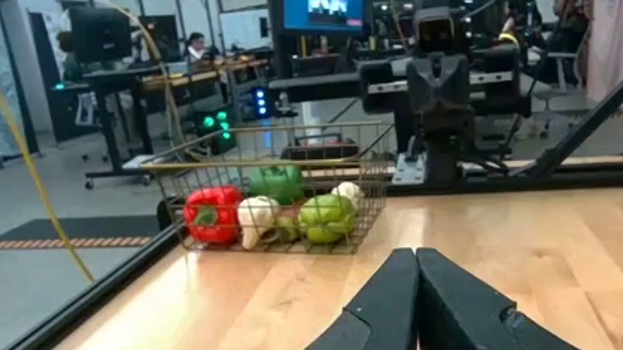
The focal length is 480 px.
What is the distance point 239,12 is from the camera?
5839 mm

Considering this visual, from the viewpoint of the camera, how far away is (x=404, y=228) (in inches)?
24.94

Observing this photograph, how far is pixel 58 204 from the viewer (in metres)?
4.195

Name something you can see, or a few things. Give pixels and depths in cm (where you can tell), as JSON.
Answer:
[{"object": "red pepper", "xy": [210, 213], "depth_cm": 63.9}, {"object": "dark wire-mesh basket", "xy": [368, 216]}]

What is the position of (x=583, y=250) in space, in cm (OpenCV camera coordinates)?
(30.4, 8.5, 50.2)

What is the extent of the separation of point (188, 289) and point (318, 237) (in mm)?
159

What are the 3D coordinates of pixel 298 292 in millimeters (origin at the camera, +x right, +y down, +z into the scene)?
(-12, 123, 507)

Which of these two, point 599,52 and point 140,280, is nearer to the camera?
point 140,280

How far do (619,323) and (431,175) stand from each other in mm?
403

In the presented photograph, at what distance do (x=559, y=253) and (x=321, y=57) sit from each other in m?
1.099

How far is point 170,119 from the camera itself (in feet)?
17.143

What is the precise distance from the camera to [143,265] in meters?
0.612

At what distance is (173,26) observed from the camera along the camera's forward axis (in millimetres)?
5572

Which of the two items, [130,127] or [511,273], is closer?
[511,273]

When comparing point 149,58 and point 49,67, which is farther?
point 49,67

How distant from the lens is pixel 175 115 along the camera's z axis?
5.208m

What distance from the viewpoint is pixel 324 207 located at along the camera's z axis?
0.602 metres

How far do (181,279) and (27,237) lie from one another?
11.216ft
